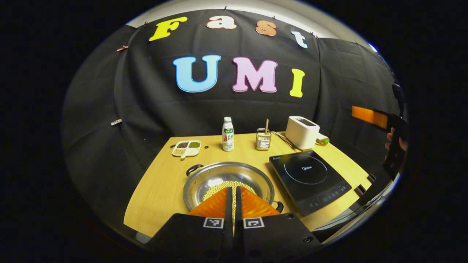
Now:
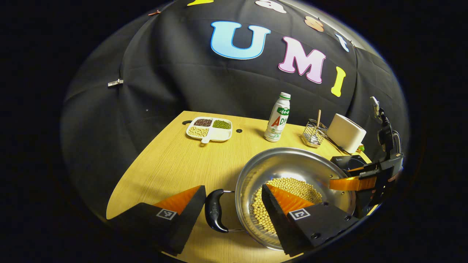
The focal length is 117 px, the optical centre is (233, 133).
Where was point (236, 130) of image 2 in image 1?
[204, 147]
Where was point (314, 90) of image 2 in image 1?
[271, 99]
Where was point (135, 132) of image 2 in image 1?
[139, 156]
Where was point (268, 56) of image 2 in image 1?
[222, 82]
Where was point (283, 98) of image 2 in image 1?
[225, 122]
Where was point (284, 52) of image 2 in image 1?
[235, 73]
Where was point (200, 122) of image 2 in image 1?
[181, 145]
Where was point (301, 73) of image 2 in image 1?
[254, 88]
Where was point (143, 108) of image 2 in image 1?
[141, 139]
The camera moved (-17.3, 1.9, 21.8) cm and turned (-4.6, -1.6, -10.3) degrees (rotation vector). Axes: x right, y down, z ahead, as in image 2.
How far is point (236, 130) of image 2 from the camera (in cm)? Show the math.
Match in image 1: (204, 147)
Lens distortion: small
Without the rotation = (204, 147) rotated by (4.6, 1.6, 10.3) degrees = (206, 132)
Disparity in x = 206 - 236 = -30 px
Pixels from centre = 206 - 233 = -27 px
Depth = (focal length * move right - pixels from centre * move ahead) / disparity = (117 * (-17.3) - (-27) * 21.8) / (-30) = (-2024.1 - (-588.6)) / (-30) = -1435.5 / (-30) = 47.9 cm
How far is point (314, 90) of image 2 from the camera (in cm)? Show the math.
Match in image 1: (271, 99)
Lens distortion: too large to triangulate
Estimated depth ~ 61.1 cm
